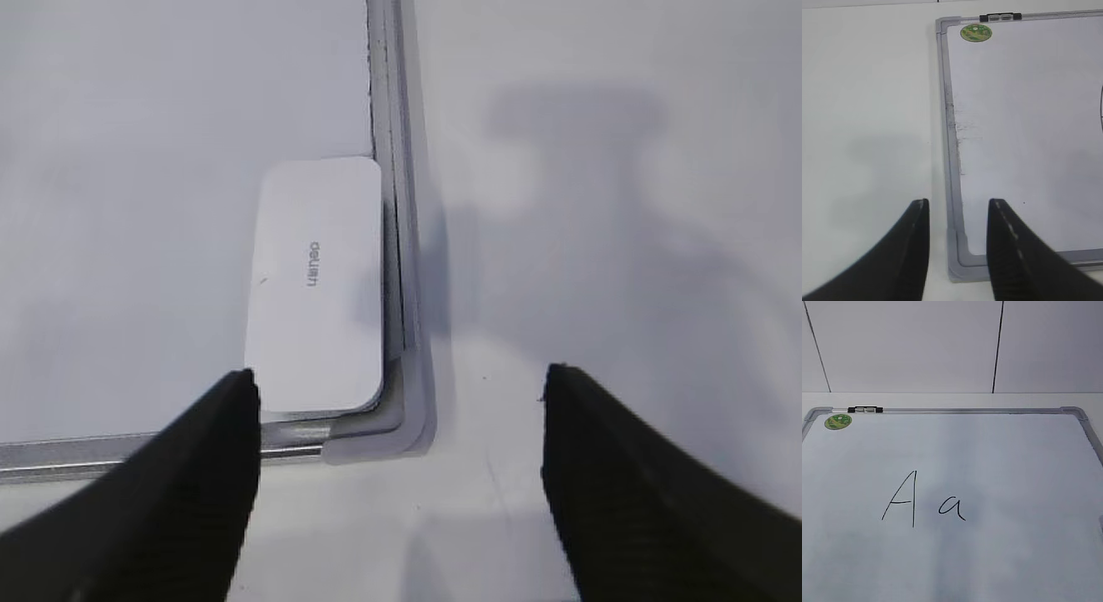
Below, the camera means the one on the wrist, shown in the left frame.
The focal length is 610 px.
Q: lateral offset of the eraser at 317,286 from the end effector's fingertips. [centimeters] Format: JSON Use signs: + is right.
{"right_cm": -3.4}
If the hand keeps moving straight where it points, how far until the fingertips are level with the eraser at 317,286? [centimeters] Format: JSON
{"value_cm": 15.9}
